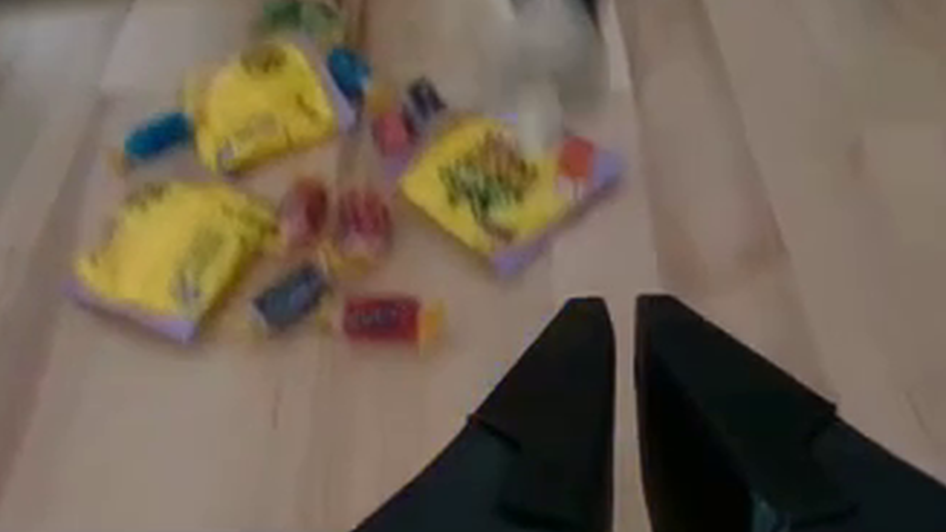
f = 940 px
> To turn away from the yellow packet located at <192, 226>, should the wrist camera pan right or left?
Right
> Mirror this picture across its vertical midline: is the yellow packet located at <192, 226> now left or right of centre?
Right
